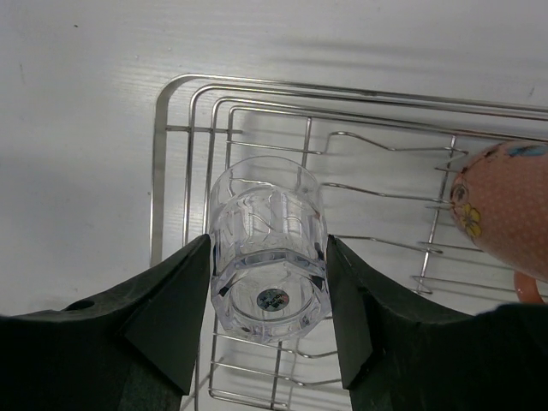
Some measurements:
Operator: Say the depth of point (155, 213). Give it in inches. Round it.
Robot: Around 8 inches
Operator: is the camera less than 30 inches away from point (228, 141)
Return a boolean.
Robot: True
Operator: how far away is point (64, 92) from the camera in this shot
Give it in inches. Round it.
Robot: Around 12 inches
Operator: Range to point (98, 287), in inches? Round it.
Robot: Around 14 inches
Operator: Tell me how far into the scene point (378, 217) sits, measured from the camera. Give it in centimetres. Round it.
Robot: Around 29 centimetres
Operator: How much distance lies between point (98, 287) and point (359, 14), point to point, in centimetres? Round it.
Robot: Around 36 centimetres
